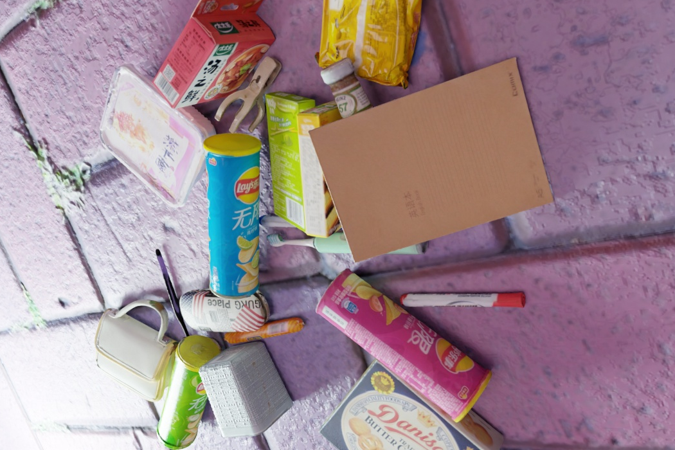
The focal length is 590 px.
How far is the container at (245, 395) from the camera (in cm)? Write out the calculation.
Opposite edges: (224, 350), (263, 432)
Real span across the line of sight ≈ 13.6 cm
Apparent span = √((263 − 224)² + (432 − 350)²) = 91 px
Distance from the camera = focal length × real span ÷ apparent span = 590 × 13.6 ÷ 91 = 88.2 cm
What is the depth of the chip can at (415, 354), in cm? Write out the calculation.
Opposite edges: (326, 290), (478, 399)
Real span across the line of sight ≈ 22.5 cm
Apparent span = √((478 − 326)² + (399 − 290)²) = 187 px
Distance from the camera = focal length × real span ÷ apparent span = 590 × 22.5 ÷ 187 = 71.0 cm
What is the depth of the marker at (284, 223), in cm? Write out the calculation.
Opposite edges: (260, 221), (340, 223)
Real span across the line of sight ≈ 10.3 cm
Apparent span = √((340 − 260)² + (223 − 221)²) = 80 px
Distance from the camera = focal length × real span ÷ apparent span = 590 × 10.3 ÷ 80 = 76.0 cm
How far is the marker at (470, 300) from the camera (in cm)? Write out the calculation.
Opposite edges: (399, 299), (525, 299)
Real span across the line of sight ≈ 14.5 cm
Apparent span = 525 − 399 = 126 px
Distance from the camera = focal length × real span ÷ apparent span = 590 × 14.5 ÷ 126 = 67.9 cm
